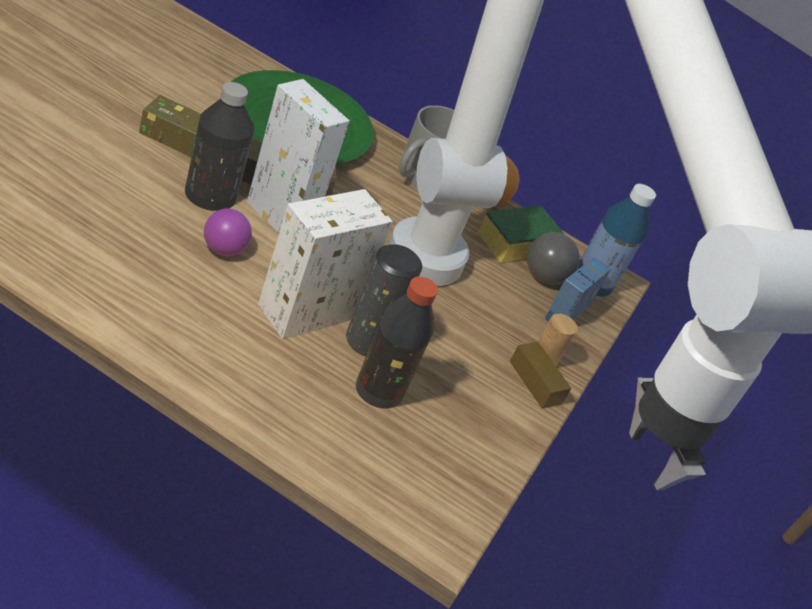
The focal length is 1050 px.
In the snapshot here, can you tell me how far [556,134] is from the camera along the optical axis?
3.258 meters

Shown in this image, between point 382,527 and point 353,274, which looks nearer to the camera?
point 382,527

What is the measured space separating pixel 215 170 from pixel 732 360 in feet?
2.318

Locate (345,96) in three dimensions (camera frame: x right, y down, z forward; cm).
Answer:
(-9.0, -30.9, 156.4)

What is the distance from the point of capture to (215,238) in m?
1.232

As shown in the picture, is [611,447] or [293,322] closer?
[293,322]

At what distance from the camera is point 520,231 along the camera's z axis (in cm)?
142.1

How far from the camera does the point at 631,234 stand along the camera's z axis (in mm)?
1366

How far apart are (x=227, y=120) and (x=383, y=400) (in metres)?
0.382

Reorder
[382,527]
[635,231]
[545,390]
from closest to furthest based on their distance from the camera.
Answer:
[382,527] < [545,390] < [635,231]

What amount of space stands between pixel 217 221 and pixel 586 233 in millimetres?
1836

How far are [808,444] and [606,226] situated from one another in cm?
144.6

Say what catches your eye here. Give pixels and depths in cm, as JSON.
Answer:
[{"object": "box", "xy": [296, 150], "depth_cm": 125.1}, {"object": "block", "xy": [540, 375], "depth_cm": 124.3}]

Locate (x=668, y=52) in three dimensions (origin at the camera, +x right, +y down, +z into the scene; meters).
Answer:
(0.215, -0.206, 0.863)

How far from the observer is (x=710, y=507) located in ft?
7.558

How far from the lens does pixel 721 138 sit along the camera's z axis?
81.2 centimetres

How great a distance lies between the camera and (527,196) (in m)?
2.961

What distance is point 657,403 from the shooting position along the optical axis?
2.804ft
